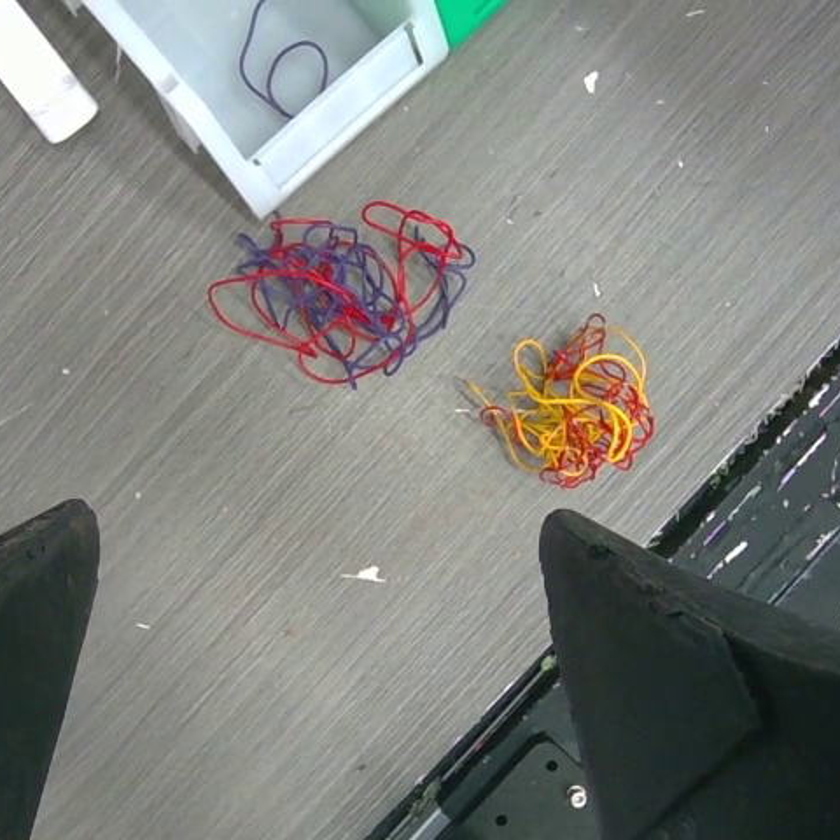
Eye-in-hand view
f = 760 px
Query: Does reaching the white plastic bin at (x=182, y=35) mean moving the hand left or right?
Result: left
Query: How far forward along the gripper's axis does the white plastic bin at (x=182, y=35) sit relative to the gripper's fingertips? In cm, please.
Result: 30.6
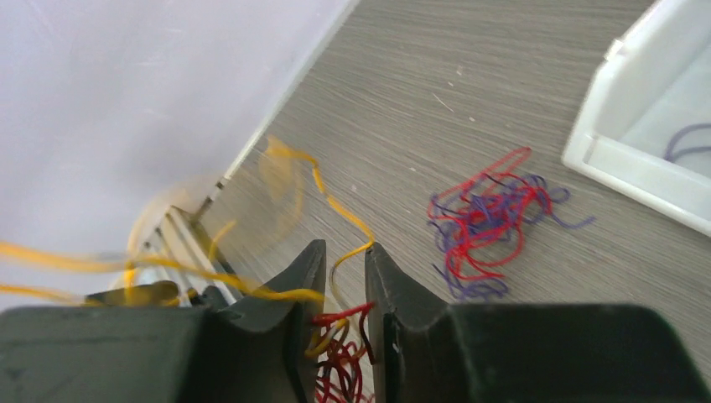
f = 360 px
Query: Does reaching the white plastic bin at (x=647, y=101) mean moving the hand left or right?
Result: right
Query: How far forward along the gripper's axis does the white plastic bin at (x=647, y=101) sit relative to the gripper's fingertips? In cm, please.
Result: 13.7
